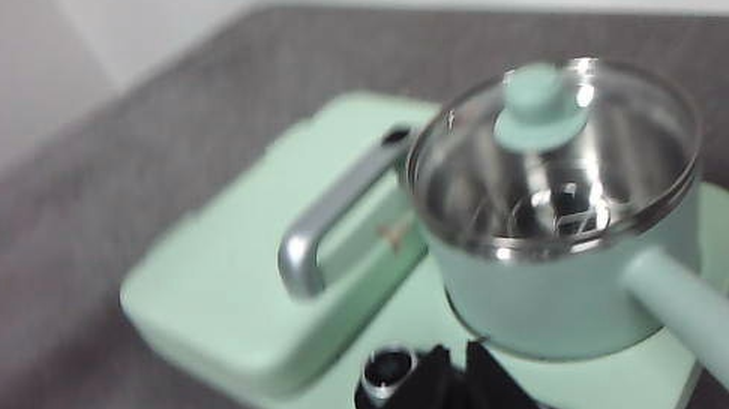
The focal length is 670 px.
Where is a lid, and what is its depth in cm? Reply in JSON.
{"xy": [581, 161], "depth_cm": 40.9}
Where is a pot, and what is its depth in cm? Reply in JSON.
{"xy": [551, 183], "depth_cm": 42.1}
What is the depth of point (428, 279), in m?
0.43
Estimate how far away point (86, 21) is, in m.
1.33
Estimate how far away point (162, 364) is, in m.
0.51
